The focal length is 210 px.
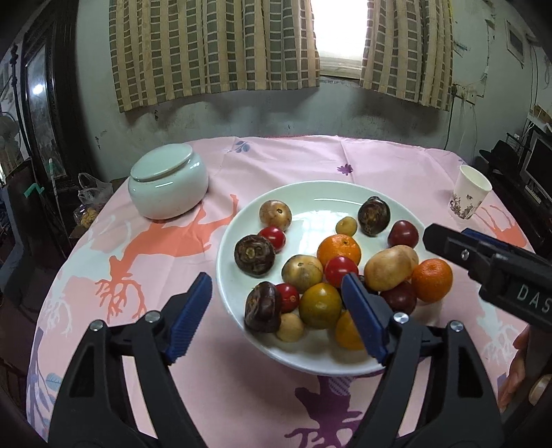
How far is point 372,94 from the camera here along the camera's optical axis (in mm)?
748

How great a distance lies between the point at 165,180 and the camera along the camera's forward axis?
10.41 inches

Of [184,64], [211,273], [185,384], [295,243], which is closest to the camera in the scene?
[185,384]

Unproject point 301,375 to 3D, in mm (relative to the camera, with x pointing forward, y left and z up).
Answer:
(146, -22, -137)

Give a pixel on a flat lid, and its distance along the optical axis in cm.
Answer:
(161, 161), 27.0 cm

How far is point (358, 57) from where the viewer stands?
2.187ft

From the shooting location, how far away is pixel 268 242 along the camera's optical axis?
0.216 meters

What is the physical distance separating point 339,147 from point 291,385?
0.437 metres

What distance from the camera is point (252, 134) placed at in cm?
91.4

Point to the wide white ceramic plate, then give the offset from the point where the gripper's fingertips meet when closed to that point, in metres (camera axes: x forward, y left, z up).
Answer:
(310, 193), offset (0.168, -0.050, 0.071)

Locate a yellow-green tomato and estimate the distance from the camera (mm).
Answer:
(319, 304), 161 mm

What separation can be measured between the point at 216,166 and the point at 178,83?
64.6 centimetres

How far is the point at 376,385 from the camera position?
0.129 metres

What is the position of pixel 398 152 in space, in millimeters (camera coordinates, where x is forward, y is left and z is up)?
(427, -291, 158)

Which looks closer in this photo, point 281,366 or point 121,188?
point 281,366

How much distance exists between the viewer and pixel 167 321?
0.071m

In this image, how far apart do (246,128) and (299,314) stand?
0.889 meters

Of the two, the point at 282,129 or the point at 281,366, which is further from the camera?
the point at 282,129

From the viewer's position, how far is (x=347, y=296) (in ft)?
0.350

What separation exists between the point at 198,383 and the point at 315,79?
94.3 cm
